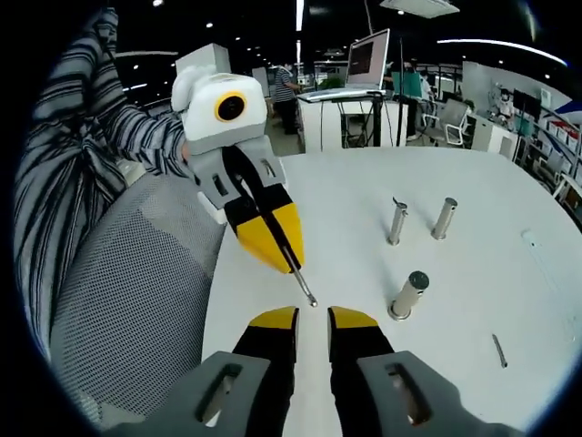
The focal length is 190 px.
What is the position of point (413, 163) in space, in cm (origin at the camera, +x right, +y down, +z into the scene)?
(29.2, -15.7, 43.2)

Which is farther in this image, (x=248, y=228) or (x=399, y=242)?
(x=399, y=242)

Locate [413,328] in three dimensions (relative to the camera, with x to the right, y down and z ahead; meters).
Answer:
(0.115, 0.110, 0.154)

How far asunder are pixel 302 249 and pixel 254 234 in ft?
0.119

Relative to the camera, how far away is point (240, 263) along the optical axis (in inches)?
10.03

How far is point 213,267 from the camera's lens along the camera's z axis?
284 millimetres

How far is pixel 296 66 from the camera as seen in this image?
11.236 feet

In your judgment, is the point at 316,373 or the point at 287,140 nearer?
the point at 316,373

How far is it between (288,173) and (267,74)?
4.853 metres

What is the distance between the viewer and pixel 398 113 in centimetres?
142.6

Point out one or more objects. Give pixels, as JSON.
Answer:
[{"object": "office chair", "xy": [136, 300]}]

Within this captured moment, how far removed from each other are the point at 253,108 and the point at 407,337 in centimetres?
25.8

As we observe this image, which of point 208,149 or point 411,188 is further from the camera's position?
point 411,188

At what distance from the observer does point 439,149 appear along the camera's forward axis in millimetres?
512

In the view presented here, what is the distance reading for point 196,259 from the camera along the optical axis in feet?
0.867

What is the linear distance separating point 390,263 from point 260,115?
0.728 feet

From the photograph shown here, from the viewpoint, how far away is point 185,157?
0.565 ft

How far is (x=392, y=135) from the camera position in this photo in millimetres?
1720
